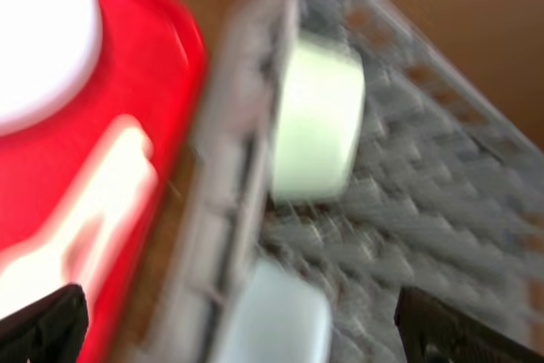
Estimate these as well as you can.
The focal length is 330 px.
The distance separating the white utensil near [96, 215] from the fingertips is 156 mm.
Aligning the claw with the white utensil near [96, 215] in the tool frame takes 97 mm to the left and 40 mm down.
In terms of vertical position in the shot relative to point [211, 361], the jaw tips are further up.
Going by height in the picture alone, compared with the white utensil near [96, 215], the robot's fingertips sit lower.
